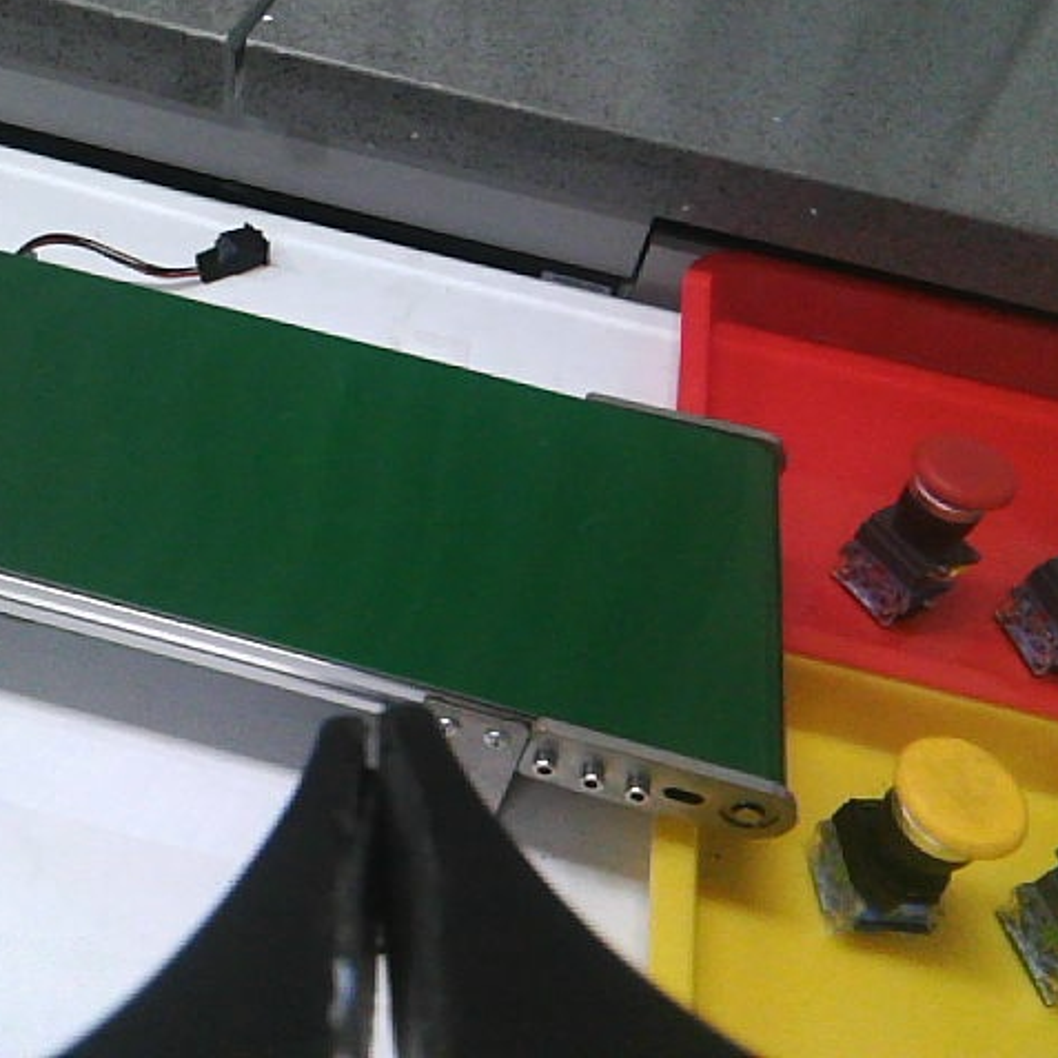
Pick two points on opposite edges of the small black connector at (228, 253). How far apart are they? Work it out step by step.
Real span: about 3.9 cm
Edges: (198, 264), (267, 240)
Apparent span = sqrt((267 - 198)^2 + (264 - 240)^2) = 73 px
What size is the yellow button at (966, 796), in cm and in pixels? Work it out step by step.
Real span: about 3.6 cm
Edges: (899, 804), (1020, 791)
Apparent span = sqrt((1020 - 899)^2 + (804 - 791)^2) = 122 px
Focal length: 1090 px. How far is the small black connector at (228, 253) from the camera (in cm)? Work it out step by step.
Distance = focal length * real span / apparent span = 1090 * 3.9 / 73 = 58.2 cm
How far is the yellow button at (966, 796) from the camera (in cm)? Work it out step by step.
Distance = focal length * real span / apparent span = 1090 * 3.6 / 122 = 32.2 cm
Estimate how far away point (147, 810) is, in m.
0.37
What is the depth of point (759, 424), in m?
0.53
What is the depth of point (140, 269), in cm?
55.3
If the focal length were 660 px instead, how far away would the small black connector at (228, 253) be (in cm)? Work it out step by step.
Distance = focal length * real span / apparent span = 660 * 3.9 / 73 = 35.3 cm
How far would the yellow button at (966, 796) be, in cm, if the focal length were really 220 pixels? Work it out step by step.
Distance = focal length * real span / apparent span = 220 * 3.6 / 122 = 6.5 cm
